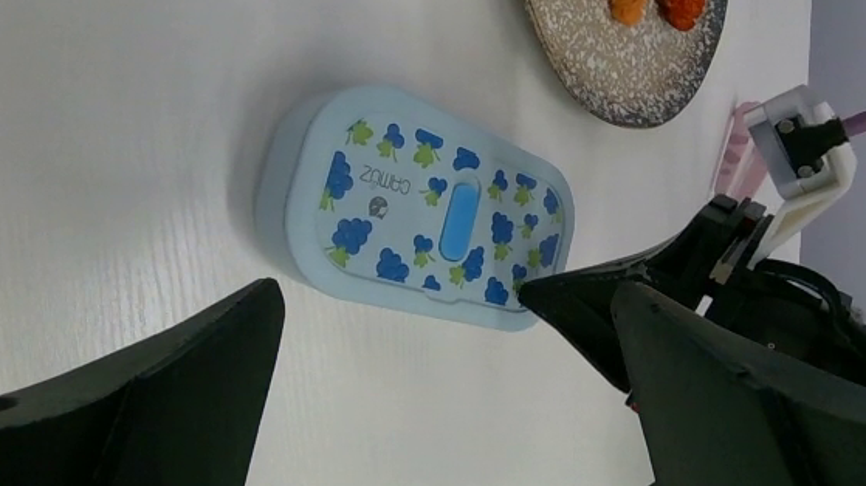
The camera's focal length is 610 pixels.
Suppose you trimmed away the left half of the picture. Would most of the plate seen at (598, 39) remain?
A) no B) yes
B

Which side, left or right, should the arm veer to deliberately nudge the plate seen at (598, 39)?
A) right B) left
A

